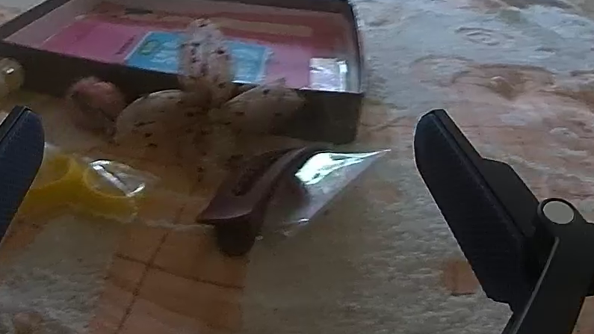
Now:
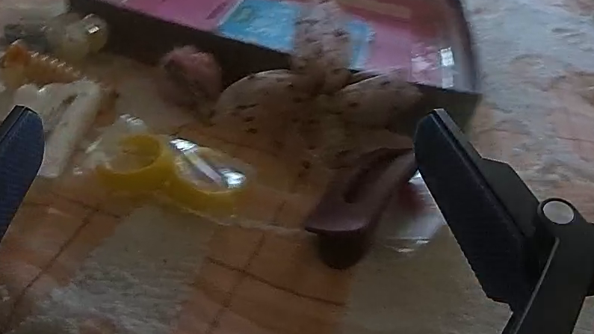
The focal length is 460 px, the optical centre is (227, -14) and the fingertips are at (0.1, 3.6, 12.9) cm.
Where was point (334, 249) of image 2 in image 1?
[228, 238]
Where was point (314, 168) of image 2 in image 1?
[207, 172]
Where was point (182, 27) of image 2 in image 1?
[91, 62]
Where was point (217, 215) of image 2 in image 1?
[120, 215]
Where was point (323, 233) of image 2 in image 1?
[215, 223]
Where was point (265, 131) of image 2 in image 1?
[165, 146]
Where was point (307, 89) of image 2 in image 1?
[197, 104]
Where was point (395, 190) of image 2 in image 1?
[280, 183]
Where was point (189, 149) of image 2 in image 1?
[96, 163]
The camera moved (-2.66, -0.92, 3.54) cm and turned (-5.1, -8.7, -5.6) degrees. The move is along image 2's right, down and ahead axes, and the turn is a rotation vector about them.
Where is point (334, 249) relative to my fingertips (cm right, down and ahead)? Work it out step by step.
Same point in image 1: (228, 238)
Lens distortion: too large to triangulate
Estimated depth ≈ 17.2 cm
Right of the camera ≈ 4.6 cm
Down from the camera ≈ 11.4 cm
Offset = (right, down, depth) - fingertips = (4.6, 11.4, 17.2) - (0.1, 3.6, 12.9) = (4.5, 7.8, 4.3) cm
Would closing now pinch that exact spot? no
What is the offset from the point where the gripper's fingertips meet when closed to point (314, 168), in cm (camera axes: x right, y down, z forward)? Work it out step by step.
Same point in image 1: (207, 172)
Lens distortion: too large to triangulate
Estimated depth ≈ 21.7 cm
Right of the camera ≈ 4.4 cm
Down from the camera ≈ 9.2 cm
Offset = (right, down, depth) - fingertips = (4.4, 9.2, 21.7) - (0.1, 3.6, 12.9) = (4.3, 5.6, 8.8) cm
Would closing now pinch that exact spot? no
